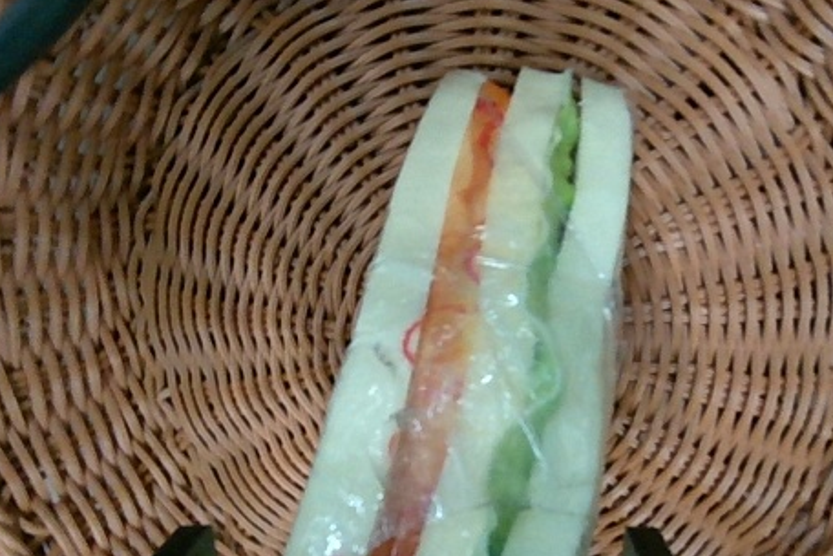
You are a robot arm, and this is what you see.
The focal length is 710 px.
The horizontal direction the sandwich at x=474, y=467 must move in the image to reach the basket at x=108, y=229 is left.
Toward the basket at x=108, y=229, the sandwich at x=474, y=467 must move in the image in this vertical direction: up.
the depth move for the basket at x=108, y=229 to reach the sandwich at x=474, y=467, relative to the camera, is closer
